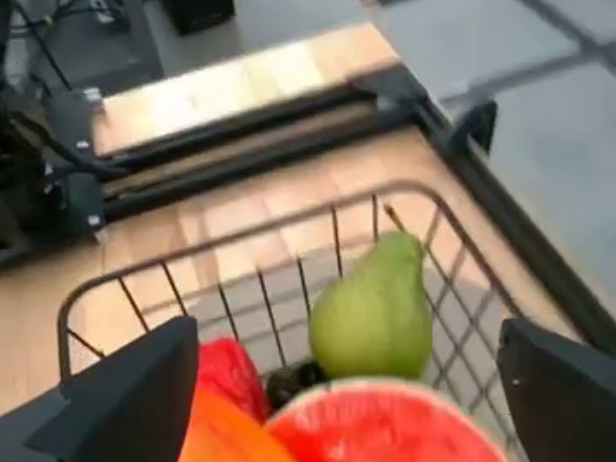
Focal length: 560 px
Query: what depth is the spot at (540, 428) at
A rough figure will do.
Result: 0.09 meters
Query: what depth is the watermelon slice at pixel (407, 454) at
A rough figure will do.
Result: 0.25 meters
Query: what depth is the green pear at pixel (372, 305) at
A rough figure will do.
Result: 0.31 meters
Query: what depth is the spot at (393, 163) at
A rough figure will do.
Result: 0.53 meters
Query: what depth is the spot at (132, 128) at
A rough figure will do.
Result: 0.59 meters
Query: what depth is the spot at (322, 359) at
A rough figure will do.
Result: 0.31 meters
